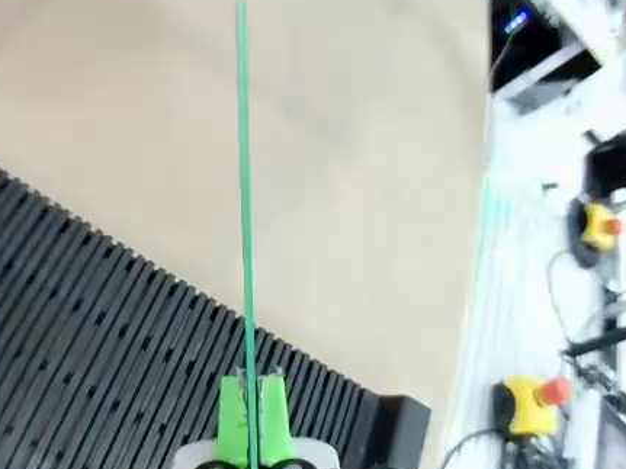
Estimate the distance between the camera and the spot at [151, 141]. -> Depth: 0.381 m.
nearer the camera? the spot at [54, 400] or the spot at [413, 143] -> The spot at [54, 400] is nearer the lens.
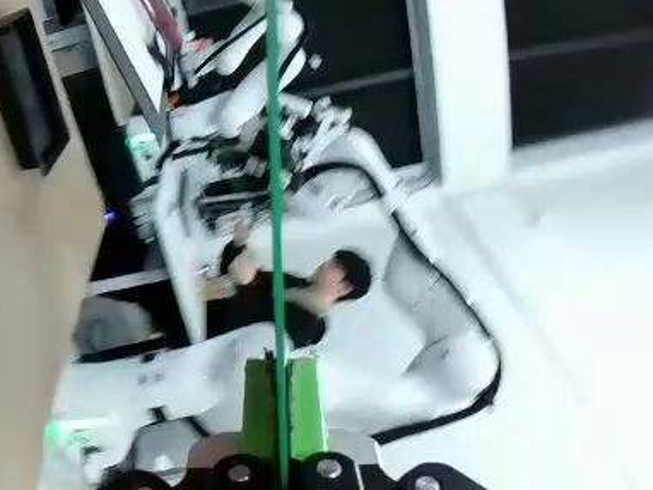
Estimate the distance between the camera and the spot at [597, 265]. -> Depth: 4.266 m.
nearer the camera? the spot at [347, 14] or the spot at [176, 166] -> The spot at [176, 166] is nearer the lens.
